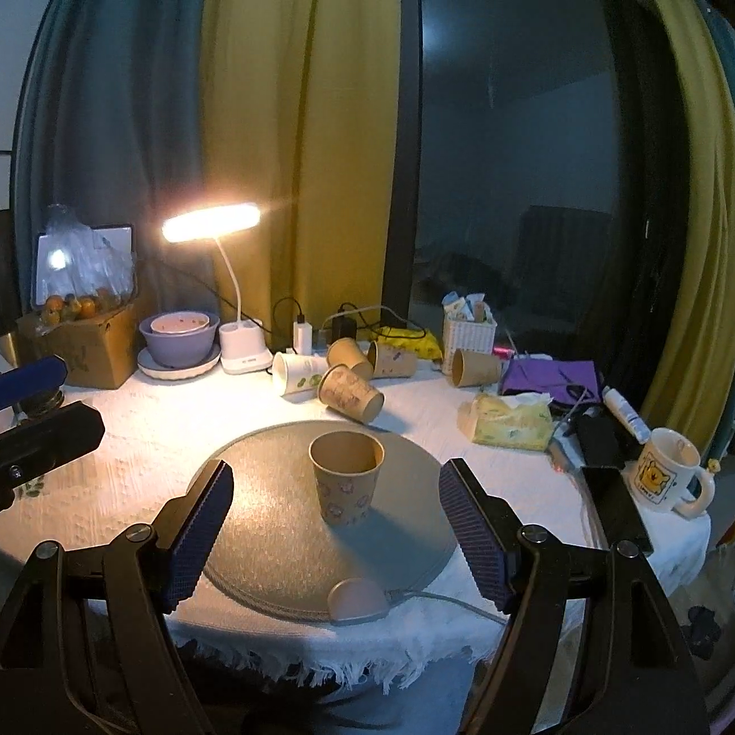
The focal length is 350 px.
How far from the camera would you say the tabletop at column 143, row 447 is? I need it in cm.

43.0 centimeters

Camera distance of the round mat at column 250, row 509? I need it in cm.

35.4 centimeters

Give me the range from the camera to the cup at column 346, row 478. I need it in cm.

29.6 centimeters

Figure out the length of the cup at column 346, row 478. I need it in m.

0.096 meters

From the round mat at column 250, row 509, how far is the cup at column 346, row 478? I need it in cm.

13.2 centimeters

